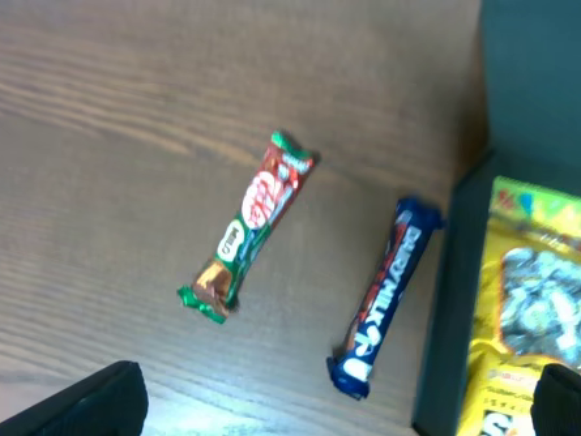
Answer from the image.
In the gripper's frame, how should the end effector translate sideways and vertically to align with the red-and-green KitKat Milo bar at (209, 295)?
9 centimeters to the left; 9 centimeters down
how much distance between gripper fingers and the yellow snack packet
23 centimeters
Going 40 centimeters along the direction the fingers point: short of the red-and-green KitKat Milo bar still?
no
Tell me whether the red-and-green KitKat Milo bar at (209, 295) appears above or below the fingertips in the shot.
above
